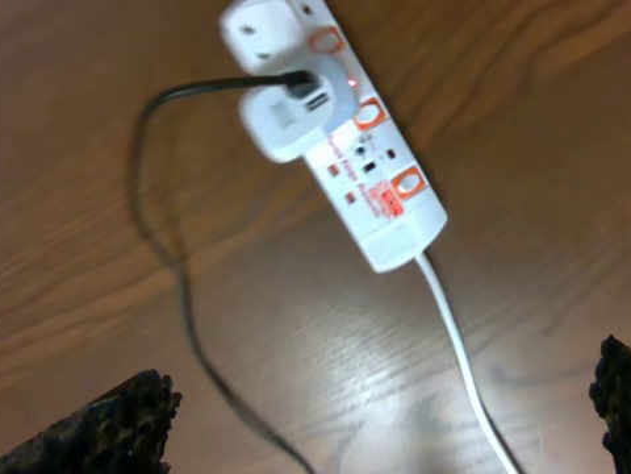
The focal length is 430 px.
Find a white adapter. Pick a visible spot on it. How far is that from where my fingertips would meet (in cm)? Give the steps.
Where the fingertips would meet: at (364, 391), depth ≈ 9.5 cm
White adapter: at (326, 124), depth ≈ 25.6 cm
Ahead = object depth - fingertip depth = 25.6 - 9.5 = 16.1 cm
Right of the fingertips ≈ -2.3 cm
Down from the fingertips ≈ -10.1 cm
Total distance = √(ahead² + right² + down²) = √(16.1² + (-2.3)² + (-10.1)²) = 19.1 cm
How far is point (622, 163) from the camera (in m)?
0.309
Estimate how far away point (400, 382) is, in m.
0.352
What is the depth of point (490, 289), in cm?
33.2
